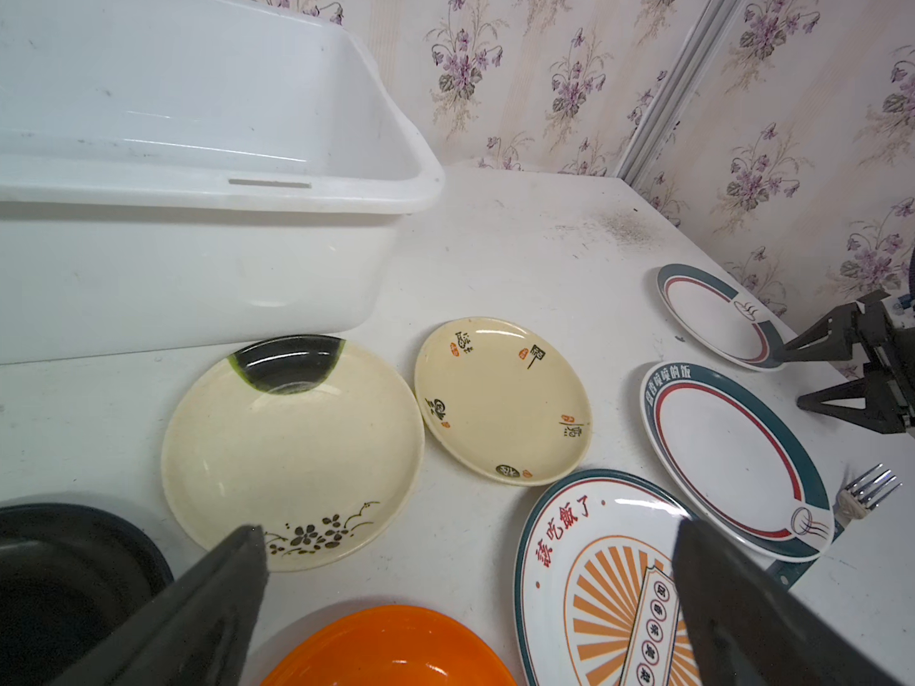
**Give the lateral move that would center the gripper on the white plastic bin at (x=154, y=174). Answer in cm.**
Left by 14.3cm

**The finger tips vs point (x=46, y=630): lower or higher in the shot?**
Higher

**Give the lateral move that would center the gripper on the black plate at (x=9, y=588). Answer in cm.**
Left by 20.3cm

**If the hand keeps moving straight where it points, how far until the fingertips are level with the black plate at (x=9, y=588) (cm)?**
~5.5cm

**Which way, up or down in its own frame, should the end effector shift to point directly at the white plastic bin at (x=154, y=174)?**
Up

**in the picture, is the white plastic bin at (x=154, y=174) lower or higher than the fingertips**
Higher

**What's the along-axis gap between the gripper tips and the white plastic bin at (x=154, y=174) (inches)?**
~5.4in

